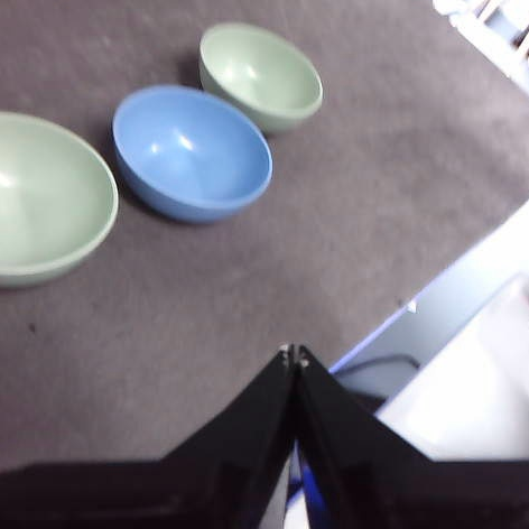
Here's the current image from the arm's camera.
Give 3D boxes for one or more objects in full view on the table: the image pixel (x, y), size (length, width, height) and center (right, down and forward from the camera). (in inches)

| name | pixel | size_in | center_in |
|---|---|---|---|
| blue bowl | [189, 155] | [5.5, 5.3, 2.3] | [-2.6, -3.6, 18.0] |

